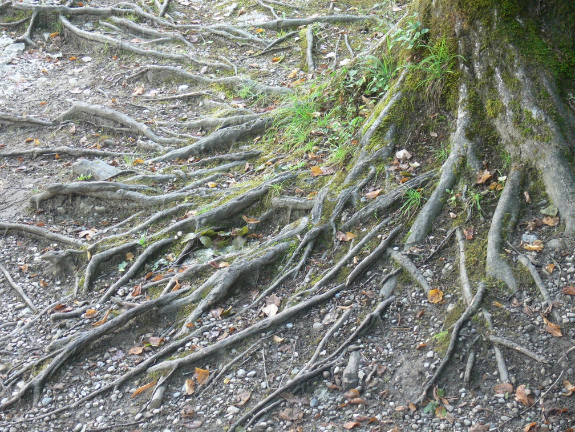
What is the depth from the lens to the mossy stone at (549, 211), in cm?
534.9
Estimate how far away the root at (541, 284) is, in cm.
505.1
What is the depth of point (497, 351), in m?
4.833
